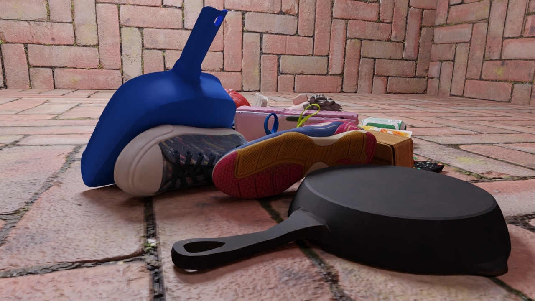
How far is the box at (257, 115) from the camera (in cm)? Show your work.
Edge pixels: (235, 123), (358, 123)
Actual span parallel to the image plane ≈ 22.9 cm
Span in the image = 358 - 235 = 123 px
Focal length ≈ 380 px
Distance from the camera = focal length * actual span / span in the image = 380 * 22.9 / 123 = 70.7 cm
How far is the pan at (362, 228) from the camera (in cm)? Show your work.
Edge pixels: (172, 245), (510, 253)
Actual span parallel to the image plane ≈ 34.5 cm
Span in the image = sqrt((510 - 172)^2 + (253 - 245)^2) = 338 px
Distance from the camera = focal length * actual span / span in the image = 380 * 34.5 / 338 = 38.8 cm
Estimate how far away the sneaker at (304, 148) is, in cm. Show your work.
Edge pixels: (214, 185), (370, 132)
Actual span parallel to the image plane ≈ 22.7 cm
Span in the image = sqrt((370 - 214)^2 + (185 - 132)^2) = 165 px
Distance from the camera = focal length * actual span / span in the image = 380 * 22.7 / 165 = 52.3 cm
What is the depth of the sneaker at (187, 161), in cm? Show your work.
Edge pixels: (113, 169), (246, 140)
Actual span parallel to the image plane ≈ 18.5 cm
Span in the image = sqrt((246 - 113)^2 + (169 - 140)^2) = 136 px
Distance from the camera = focal length * actual span / span in the image = 380 * 18.5 / 136 = 51.7 cm
